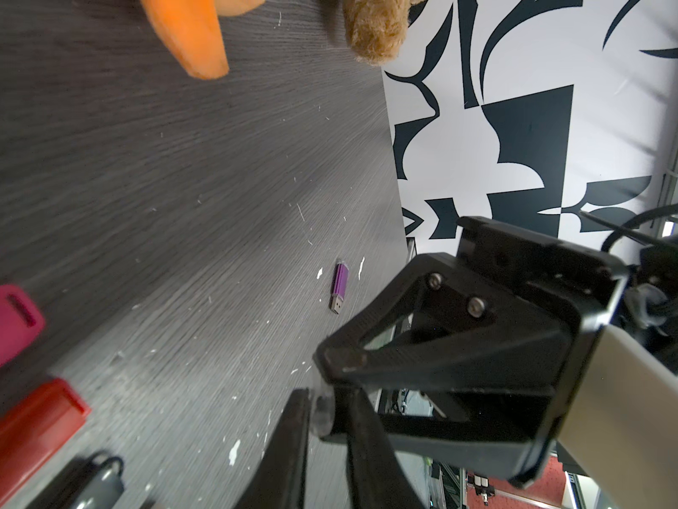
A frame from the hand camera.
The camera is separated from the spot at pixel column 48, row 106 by 3 in.
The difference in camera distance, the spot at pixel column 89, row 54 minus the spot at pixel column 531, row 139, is -17 in.
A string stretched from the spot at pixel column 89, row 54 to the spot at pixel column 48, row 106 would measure 1 in.
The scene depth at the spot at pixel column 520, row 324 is 4 in.
